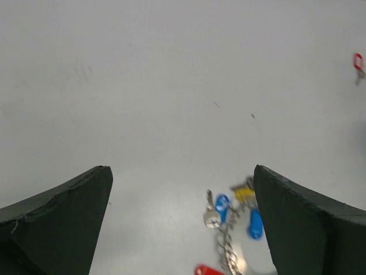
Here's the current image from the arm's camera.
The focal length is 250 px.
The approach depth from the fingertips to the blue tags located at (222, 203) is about 0.091m.
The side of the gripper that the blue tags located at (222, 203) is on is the right.
